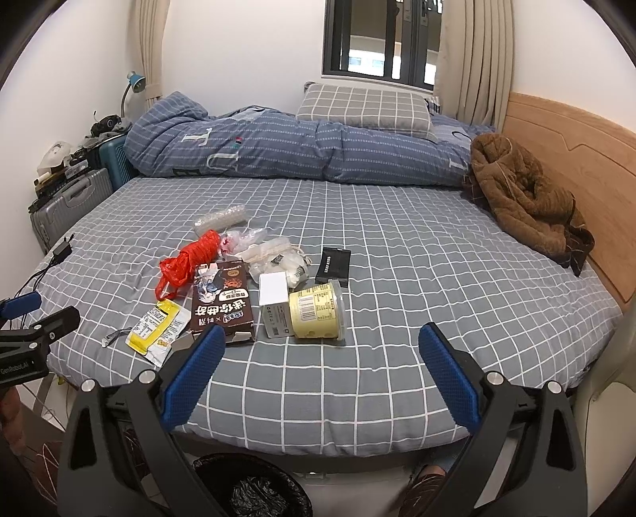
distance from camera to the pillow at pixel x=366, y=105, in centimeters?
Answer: 93.7 cm
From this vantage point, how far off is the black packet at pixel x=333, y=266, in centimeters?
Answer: 47.5 cm
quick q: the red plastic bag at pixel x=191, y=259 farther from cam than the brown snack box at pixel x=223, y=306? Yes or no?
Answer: Yes
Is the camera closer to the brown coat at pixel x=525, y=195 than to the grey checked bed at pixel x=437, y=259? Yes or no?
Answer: No
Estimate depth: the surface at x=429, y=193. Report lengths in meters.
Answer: 0.902 m
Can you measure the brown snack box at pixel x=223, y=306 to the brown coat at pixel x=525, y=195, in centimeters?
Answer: 96.0 cm
